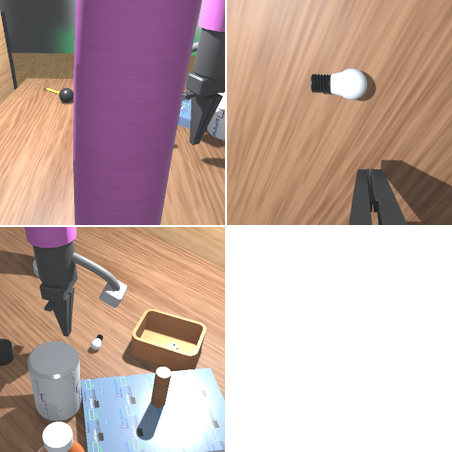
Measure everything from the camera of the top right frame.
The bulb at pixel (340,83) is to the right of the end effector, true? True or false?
False.
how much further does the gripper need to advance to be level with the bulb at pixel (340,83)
In the gripper's forward direction, the gap from the tips to the bulb at pixel (340,83) measures 1.8 centimeters.
